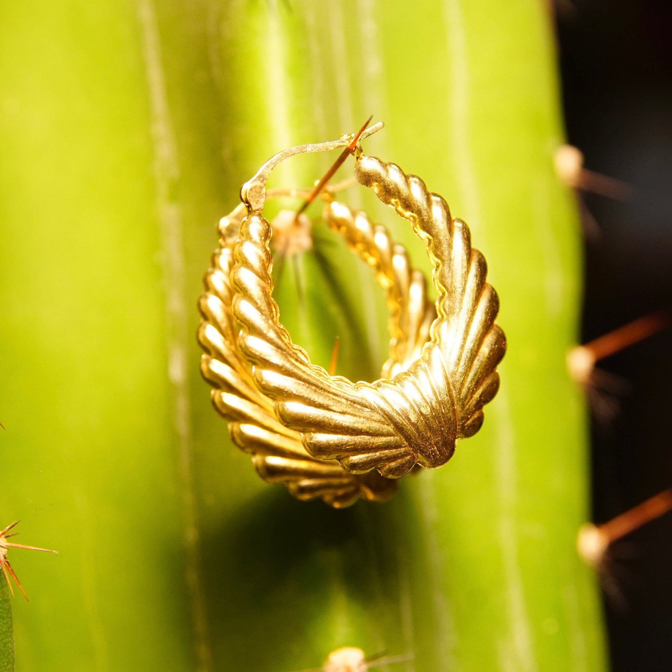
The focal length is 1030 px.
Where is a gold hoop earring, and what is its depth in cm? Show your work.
Position in the image: (410, 394)
Endpoints: (303, 146), (426, 466)
Span in pixels = sqrt((426 - 303)^2 + (466 - 146)^2) = 343 px
True span ≈ 2.9 cm
Distance from the camera = focal length * true span / span in pixels = 1030 * 2.9 / 343 = 8.7 cm
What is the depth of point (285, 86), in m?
0.103
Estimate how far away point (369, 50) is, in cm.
11.3
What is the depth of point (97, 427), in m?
0.101
